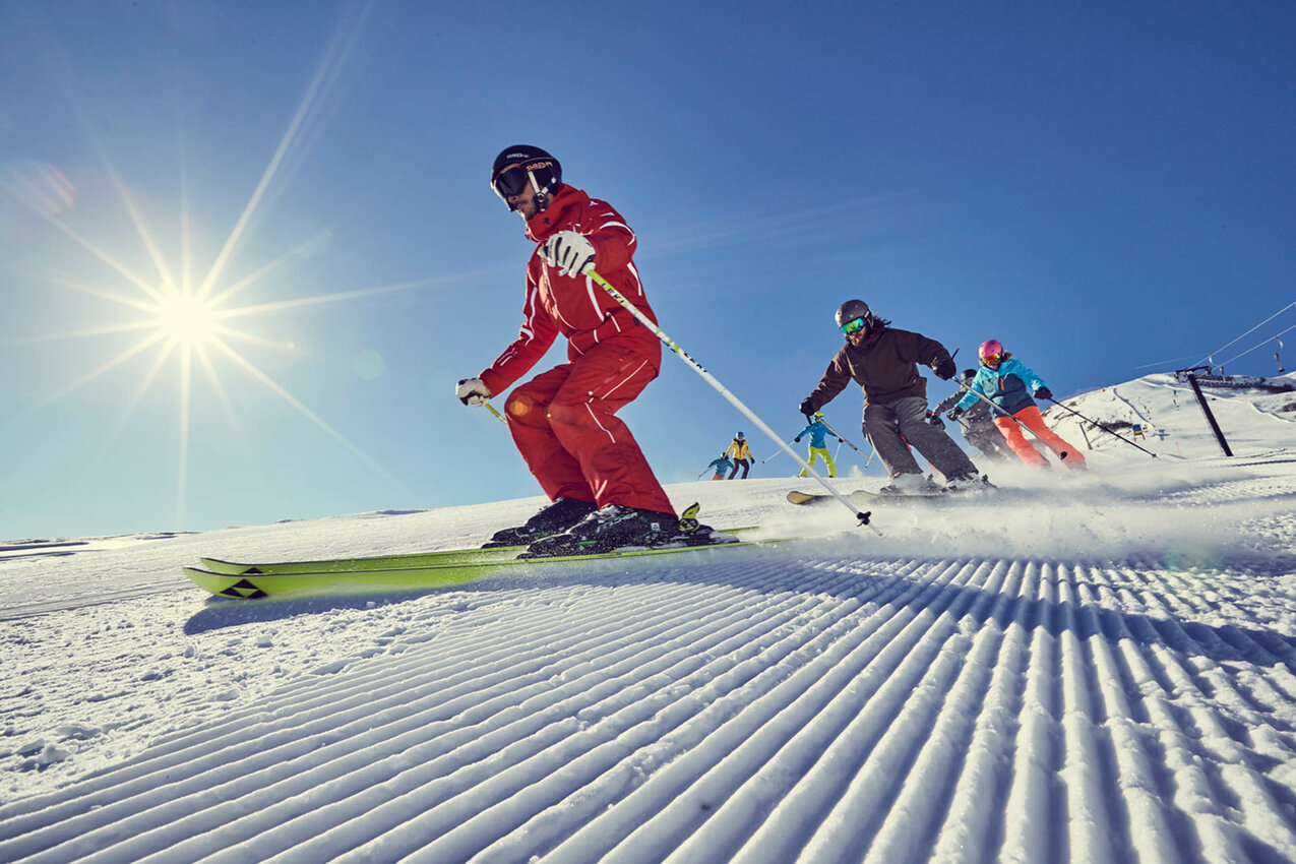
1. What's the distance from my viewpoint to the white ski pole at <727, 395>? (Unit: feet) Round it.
7 feet
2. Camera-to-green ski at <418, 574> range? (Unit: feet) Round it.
5 feet
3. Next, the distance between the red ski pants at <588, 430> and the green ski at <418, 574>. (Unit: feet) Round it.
2 feet
